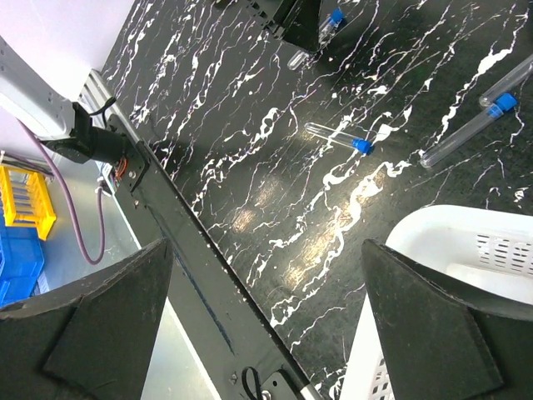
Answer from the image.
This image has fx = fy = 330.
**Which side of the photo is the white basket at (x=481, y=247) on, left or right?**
Right

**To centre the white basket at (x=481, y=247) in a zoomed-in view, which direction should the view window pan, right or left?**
Right

